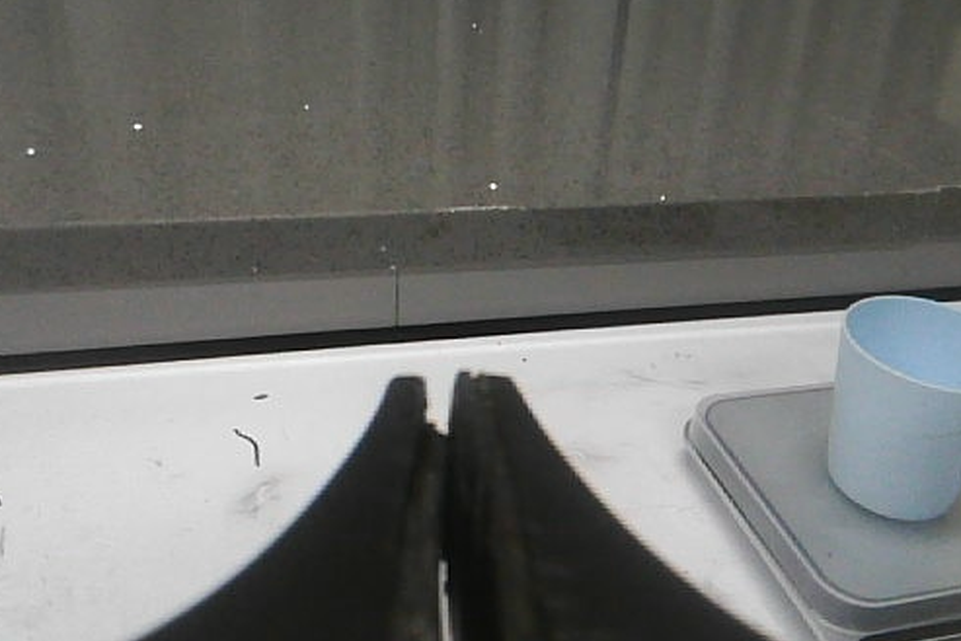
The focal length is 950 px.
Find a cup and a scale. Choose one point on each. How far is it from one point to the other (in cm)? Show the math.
Cup: at (907, 472), depth: about 42.7 cm
Scale: at (950, 610), depth: about 41.5 cm
Gap across the image: about 5.8 cm
Depth gap = 42.7 - 41.5 = 1.2 cm
Distance = sqrt(gap across the image^2 + depth gap^2) = sqrt(5.8^2 + 1.2^2) = 5.9 cm
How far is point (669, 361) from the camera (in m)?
0.623
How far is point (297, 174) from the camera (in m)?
0.626
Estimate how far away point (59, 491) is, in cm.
49.0
